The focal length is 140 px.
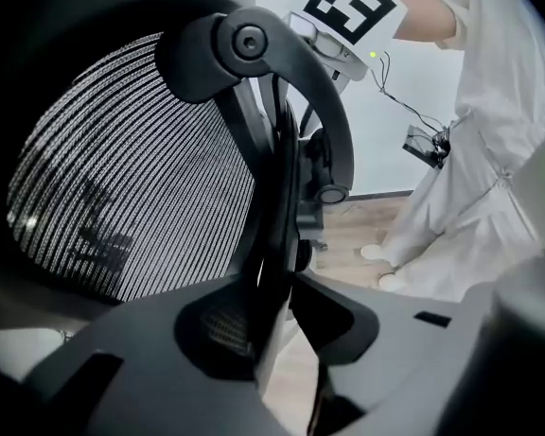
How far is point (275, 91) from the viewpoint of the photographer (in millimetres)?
129

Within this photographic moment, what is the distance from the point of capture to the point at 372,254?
88.1cm

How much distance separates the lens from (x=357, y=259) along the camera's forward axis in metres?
0.922

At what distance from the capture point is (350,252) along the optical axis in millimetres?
961

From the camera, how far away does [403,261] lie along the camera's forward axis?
29.54 inches

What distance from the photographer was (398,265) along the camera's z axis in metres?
0.762

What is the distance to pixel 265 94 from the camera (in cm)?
13.3
